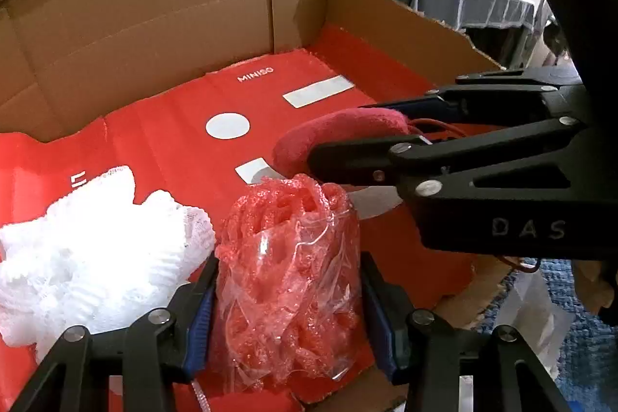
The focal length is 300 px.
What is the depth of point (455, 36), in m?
0.173
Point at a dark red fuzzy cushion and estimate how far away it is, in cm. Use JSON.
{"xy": [341, 130], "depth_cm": 12.7}
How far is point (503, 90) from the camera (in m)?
0.105
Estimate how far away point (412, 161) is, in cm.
8.4
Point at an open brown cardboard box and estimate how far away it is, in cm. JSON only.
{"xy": [155, 14], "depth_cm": 18.7}
